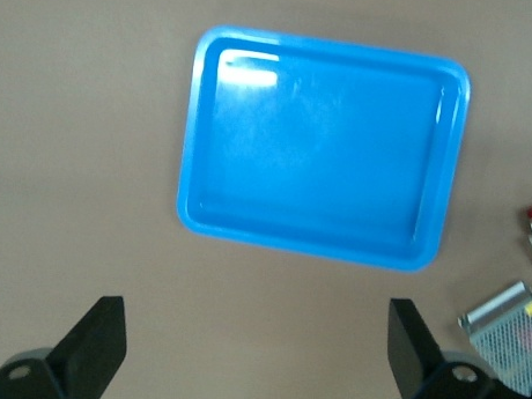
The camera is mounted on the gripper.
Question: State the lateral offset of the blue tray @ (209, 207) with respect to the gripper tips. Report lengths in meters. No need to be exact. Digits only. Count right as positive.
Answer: -0.09

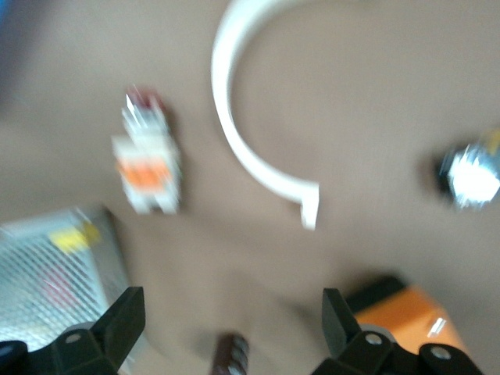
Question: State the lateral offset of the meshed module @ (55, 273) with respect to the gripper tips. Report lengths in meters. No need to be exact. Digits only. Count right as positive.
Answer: -0.13

